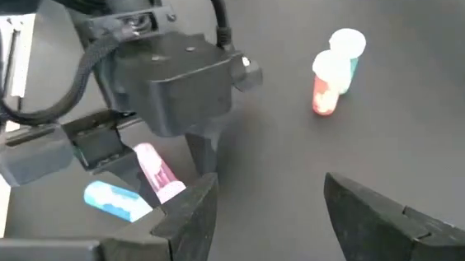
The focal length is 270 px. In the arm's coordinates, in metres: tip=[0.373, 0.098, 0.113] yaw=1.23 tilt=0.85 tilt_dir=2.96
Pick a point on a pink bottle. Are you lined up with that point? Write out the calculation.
Pink bottle: pixel (167, 186)
Spot straight below the gripper: (284, 227)
Gap right in the picture ≈ -0.095 m
Gap up in the picture ≈ 0.031 m
Picture right, in the arm's axes = (cos(yaw), sin(yaw)) = (cos(1.23), sin(1.23)) = (0.334, 0.942)
Picture up, in the arm's axes = (-sin(yaw), cos(yaw)) = (-0.942, 0.334)
Move = gap right × picture right + gap up × picture up = -0.095 × (0.334, 0.942) + 0.031 × (-0.942, 0.334) = (-0.061, -0.079) m
Target = tip + move = (0.373, 0.098) + (-0.061, -0.079) = (0.312, 0.019) m
Length of the move = √((-0.061)² + (-0.079)²) = 0.100 m
Lined up (within 0.02 m)? 0.100 ≥ 0.02, so no
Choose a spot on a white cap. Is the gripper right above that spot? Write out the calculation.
White cap: pixel (347, 41)
Spot straight below the gripper: (284, 227)
Gap right in the picture ≈ 0.062 m
Gap up in the picture ≈ 0.133 m
Picture right, in the arm's axes = (cos(yaw), sin(yaw)) = (cos(1.23), sin(1.23)) = (0.334, 0.942)
Picture up, in the arm's axes = (-sin(yaw), cos(yaw)) = (-0.942, 0.334)
Move = gap right × picture right + gap up × picture up = 0.062 × (0.334, 0.942) + 0.133 × (-0.942, 0.334) = (-0.105, 0.103) m
Target = tip + move = (0.373, 0.098) + (-0.105, 0.103) = (0.268, 0.201) m
Length of the move = √((-0.105)² + 0.103²) = 0.147 m
Lined up (within 0.02 m)? 0.147 ≥ 0.02, so no
